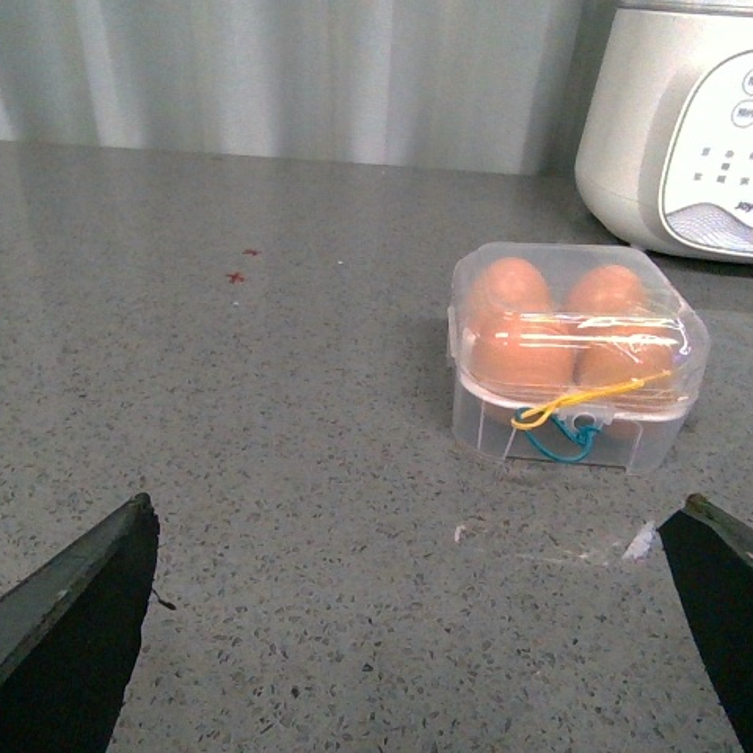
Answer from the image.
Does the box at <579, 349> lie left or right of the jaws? The box at <579, 349>? right.
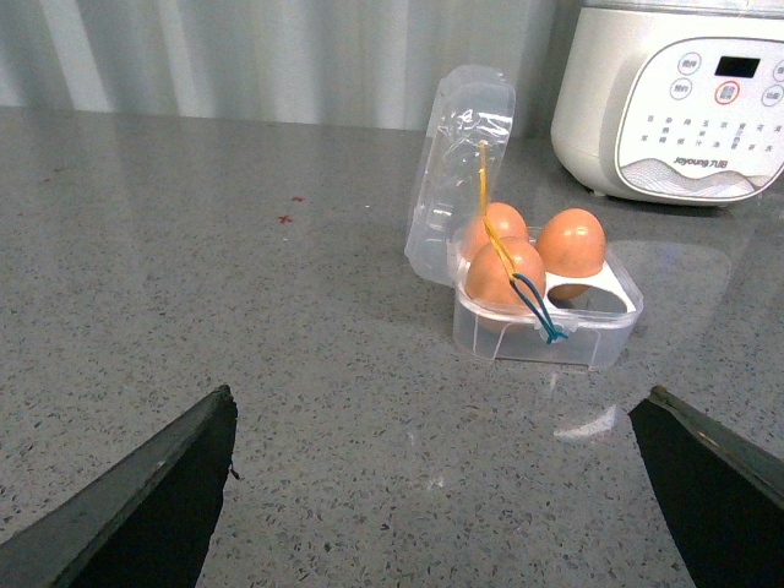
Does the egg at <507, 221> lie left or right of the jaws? The egg at <507, 221>? right.
